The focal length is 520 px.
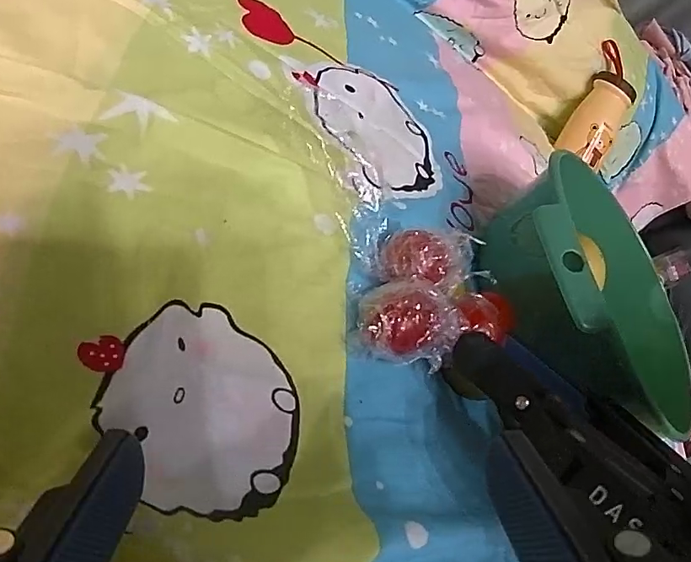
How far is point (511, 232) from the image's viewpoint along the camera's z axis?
28.4 cm

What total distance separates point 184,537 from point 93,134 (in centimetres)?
13.3

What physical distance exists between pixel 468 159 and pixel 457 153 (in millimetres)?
16

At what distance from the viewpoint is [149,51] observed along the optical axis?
194 mm

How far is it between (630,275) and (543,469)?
35.1 cm

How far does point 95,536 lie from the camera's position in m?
0.081

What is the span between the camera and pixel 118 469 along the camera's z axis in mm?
98

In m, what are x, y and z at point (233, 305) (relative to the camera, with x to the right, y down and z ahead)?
(-0.038, 0.008, 0.173)

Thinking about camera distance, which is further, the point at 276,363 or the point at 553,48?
the point at 553,48

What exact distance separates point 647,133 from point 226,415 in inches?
32.20

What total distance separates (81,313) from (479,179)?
1.036ft

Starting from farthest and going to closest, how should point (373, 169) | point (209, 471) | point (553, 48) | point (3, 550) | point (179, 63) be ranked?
point (553, 48) → point (373, 169) → point (179, 63) → point (209, 471) → point (3, 550)

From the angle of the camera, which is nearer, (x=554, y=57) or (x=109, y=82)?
(x=109, y=82)

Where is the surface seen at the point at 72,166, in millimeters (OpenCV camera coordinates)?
(-88, -38, 148)

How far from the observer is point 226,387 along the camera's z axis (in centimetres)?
15.5

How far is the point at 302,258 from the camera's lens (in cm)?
20.8

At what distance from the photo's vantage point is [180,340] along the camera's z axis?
0.498 ft

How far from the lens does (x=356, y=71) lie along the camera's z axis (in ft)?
1.046

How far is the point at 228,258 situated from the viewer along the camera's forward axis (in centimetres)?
18.0

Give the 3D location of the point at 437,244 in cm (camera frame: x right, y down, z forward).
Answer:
(4.1, -1.7, 22.9)

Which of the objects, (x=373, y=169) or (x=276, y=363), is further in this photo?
(x=373, y=169)

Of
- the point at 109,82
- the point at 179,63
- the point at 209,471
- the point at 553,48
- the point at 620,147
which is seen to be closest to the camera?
the point at 209,471

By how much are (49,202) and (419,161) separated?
232 mm
